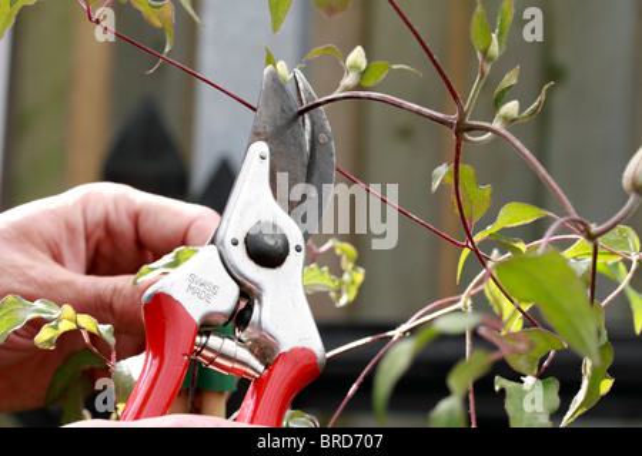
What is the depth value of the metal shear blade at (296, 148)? 56.8 cm.
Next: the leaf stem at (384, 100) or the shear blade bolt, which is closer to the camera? The leaf stem.
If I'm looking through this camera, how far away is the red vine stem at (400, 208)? 53.7 cm.
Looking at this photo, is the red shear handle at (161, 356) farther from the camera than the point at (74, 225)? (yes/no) No.
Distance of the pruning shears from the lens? 54.5 cm.
